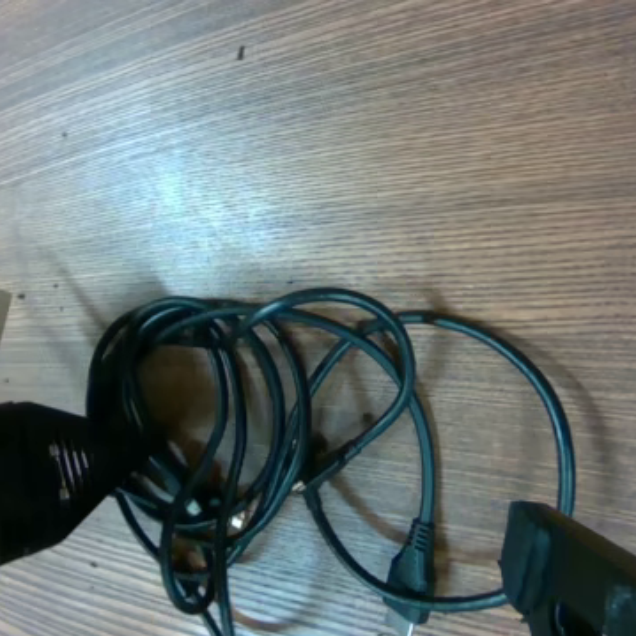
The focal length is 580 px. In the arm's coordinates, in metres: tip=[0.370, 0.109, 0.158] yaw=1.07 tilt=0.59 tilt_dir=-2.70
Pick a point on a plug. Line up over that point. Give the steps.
Plug: at (411, 576)
Going straight down, the gripper lands at: (450, 368)
Gap right in the picture ≈ -0.012 m
Gap up in the picture ≈ -0.093 m
Picture right, in the arm's axes = (cos(yaw), sin(yaw)) = (cos(1.07), sin(1.07)) = (0.480, 0.877)
Picture up, in the arm's axes = (-sin(yaw), cos(yaw)) = (-0.877, 0.480)
Move = gap right × picture right + gap up × picture up = -0.012 × (0.480, 0.877) + (-0.093) × (-0.877, 0.480) = (0.076, -0.055) m
Goal = tip + move = (0.370, 0.109) + (0.076, -0.055) = (0.446, 0.054) m
Distance to move = √(0.076² + (-0.055)²) = 0.094 m
Lined up to begin with (within 0.02 m)? 0.094 ≥ 0.02, so no
